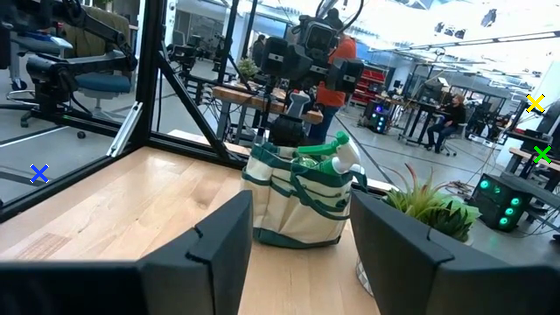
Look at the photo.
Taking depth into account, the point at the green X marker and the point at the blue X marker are 4.79 m apart.
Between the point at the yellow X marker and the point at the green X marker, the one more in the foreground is the point at the green X marker.
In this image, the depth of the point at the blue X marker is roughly 1.92 m.
